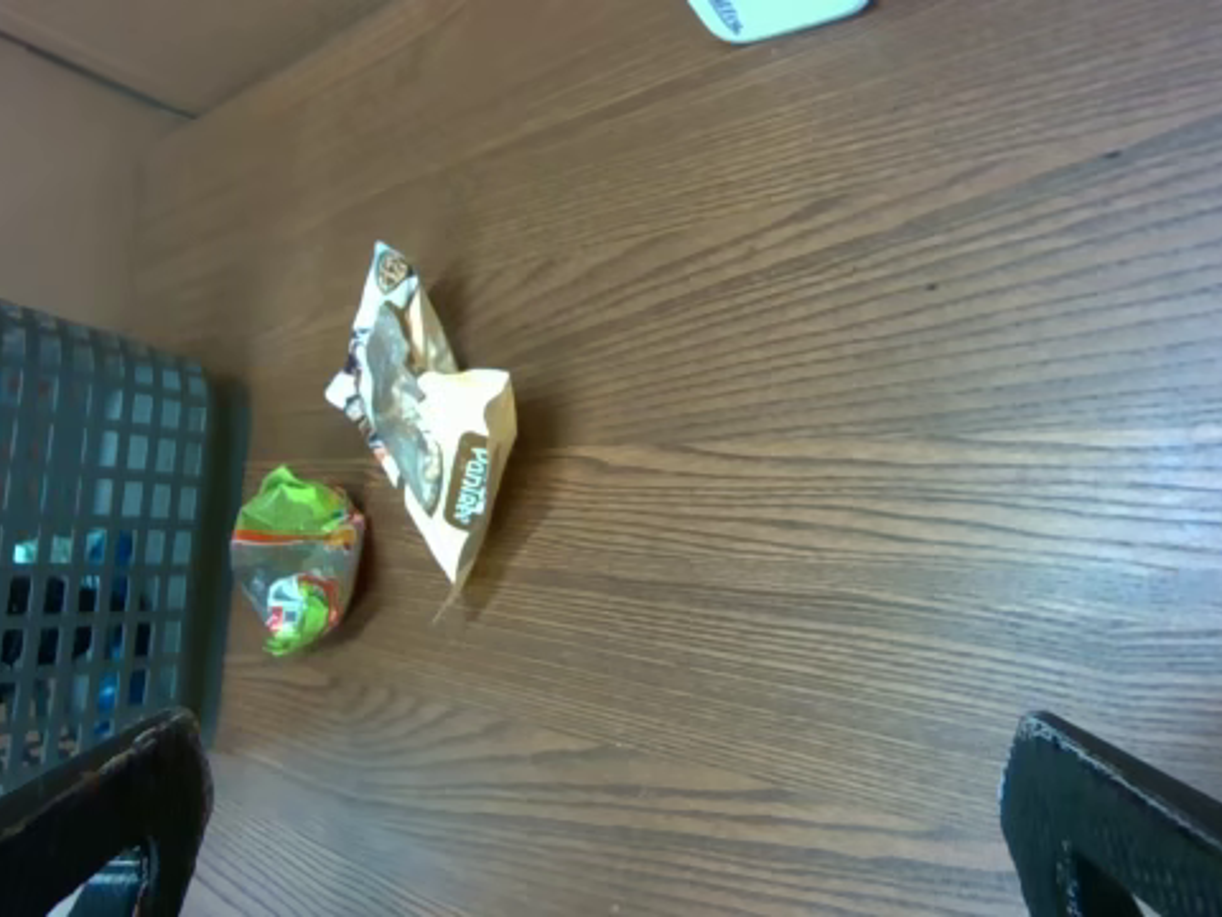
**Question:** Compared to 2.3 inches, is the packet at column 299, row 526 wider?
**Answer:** yes

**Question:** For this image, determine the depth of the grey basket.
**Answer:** 23.2 inches

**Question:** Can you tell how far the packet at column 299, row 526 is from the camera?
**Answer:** 22.8 inches

